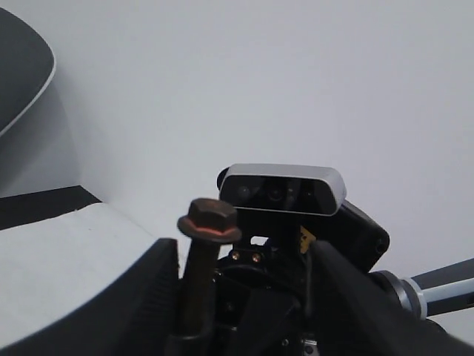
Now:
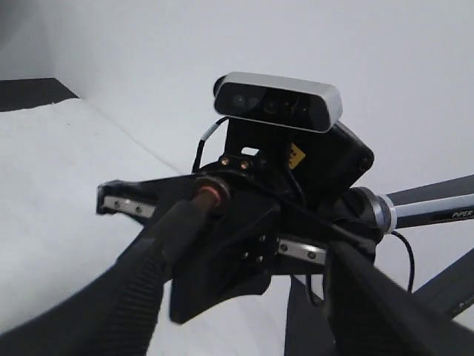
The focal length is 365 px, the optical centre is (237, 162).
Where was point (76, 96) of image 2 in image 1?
[99, 201]
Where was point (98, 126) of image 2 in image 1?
[119, 228]
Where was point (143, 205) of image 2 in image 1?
moved
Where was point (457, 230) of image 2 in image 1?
out of view
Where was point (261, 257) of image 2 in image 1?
moved
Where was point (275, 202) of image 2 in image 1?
moved
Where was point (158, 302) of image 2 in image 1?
on the gripper
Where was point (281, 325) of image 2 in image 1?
out of view
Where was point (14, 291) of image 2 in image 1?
out of view
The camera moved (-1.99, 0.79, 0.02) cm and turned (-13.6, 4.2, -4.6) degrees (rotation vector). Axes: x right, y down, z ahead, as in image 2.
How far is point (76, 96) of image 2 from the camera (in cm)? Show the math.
Same point in image 1: (99, 201)
Lens distortion: small
Corrected for the turn = (99, 201) rotated by (13.6, -4.2, 4.6) degrees = (67, 101)
Disparity in x = 67 - 76 = -9 px, too small to triangulate
Depth ≈ 77.5 cm
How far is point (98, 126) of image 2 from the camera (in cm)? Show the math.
Same point in image 1: (119, 228)
Lens distortion: small
Corrected for the turn = (119, 228) rotated by (13.6, -4.2, 4.6) degrees = (89, 130)
Disparity in x = 89 - 98 = -9 px, too small to triangulate
Depth ≈ 75.5 cm
